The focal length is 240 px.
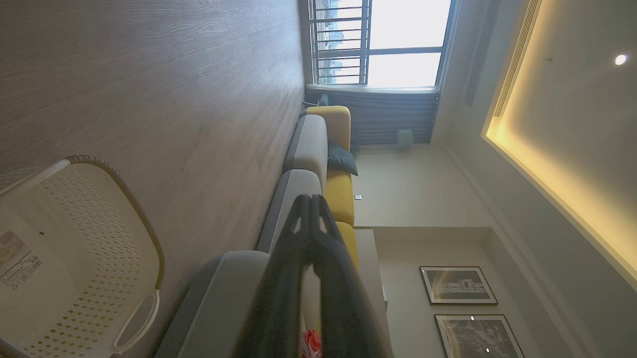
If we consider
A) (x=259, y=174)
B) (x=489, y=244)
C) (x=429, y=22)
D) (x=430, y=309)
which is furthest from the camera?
(x=429, y=22)

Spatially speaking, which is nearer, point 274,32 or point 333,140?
point 274,32

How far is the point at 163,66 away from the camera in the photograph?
2.316 feet

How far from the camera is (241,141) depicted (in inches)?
49.92

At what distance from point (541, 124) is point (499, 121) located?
20.92 inches

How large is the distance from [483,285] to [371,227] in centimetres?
128.1

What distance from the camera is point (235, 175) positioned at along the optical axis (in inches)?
47.06

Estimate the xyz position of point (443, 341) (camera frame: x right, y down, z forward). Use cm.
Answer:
(109.3, 145.6, 205.1)

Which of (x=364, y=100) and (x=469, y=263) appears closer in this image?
(x=469, y=263)

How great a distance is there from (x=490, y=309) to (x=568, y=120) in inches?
77.62

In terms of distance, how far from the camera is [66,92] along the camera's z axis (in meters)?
0.437

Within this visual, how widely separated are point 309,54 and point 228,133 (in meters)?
2.946

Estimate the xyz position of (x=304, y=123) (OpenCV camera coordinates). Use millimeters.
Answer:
(-137, -558, 2768)

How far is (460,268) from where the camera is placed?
2611 millimetres

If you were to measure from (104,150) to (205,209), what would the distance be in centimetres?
44.2

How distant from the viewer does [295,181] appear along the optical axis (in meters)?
1.871

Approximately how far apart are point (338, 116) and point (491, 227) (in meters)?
2.172

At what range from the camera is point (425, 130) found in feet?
12.961

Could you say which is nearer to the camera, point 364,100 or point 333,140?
point 333,140

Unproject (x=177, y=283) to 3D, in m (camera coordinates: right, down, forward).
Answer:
(-0.429, 0.343, 0.748)

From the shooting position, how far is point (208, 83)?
95.4 centimetres

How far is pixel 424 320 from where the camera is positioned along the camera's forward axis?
2189 mm

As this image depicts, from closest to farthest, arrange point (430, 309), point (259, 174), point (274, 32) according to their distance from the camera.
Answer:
1. point (259, 174)
2. point (274, 32)
3. point (430, 309)
